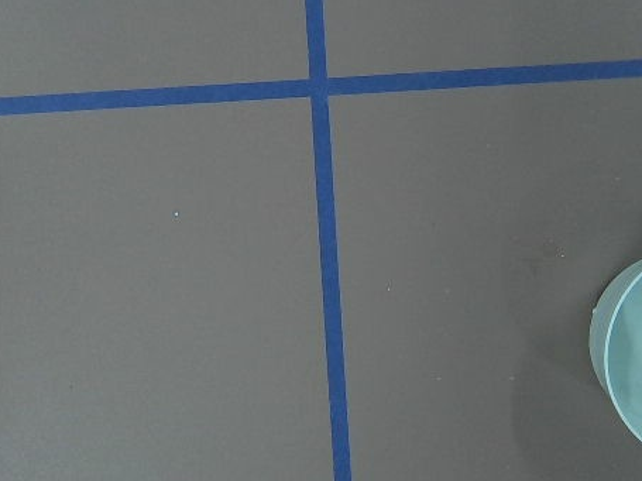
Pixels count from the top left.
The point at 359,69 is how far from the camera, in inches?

14.9 in.

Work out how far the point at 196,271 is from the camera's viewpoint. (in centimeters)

38.2 cm.

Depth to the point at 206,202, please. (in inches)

14.9 in.

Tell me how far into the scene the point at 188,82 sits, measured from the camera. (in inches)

14.8 in.

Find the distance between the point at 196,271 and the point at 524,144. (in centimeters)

20.5 cm.

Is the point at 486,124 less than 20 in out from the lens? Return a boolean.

True

